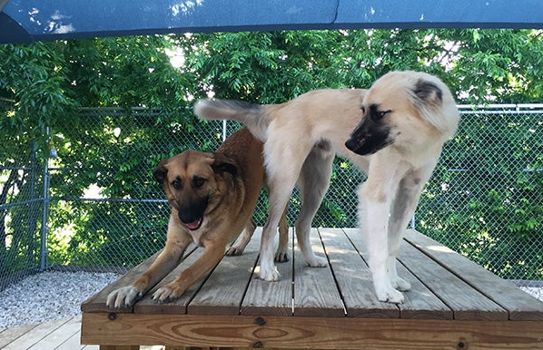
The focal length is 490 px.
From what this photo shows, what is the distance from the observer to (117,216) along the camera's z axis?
6497 mm

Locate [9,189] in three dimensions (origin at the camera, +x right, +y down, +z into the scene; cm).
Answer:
(-311, 17, 592)

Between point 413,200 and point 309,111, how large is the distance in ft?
2.13

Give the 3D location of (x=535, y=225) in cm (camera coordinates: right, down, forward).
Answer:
(332, 63, 614)

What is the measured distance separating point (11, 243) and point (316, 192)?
4.70 m

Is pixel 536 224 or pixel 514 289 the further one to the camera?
pixel 536 224

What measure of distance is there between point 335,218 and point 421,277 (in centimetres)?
400

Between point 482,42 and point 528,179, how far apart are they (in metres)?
2.04

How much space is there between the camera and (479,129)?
6.31 metres

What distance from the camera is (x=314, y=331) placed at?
178cm

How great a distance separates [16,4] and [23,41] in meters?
0.35

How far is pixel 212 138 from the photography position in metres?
6.47

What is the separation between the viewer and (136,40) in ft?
21.0

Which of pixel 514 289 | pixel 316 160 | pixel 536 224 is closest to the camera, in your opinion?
pixel 514 289

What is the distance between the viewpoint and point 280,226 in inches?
111

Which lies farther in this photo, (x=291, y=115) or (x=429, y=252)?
(x=429, y=252)

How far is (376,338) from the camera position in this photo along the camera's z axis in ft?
5.80

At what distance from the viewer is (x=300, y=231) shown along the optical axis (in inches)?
107

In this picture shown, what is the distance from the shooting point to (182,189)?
215cm

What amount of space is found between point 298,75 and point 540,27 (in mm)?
3680

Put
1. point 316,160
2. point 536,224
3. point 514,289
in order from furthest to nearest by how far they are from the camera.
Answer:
point 536,224 → point 316,160 → point 514,289

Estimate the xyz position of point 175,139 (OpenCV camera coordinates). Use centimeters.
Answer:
(-125, -47, 651)

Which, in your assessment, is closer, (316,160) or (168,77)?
(316,160)
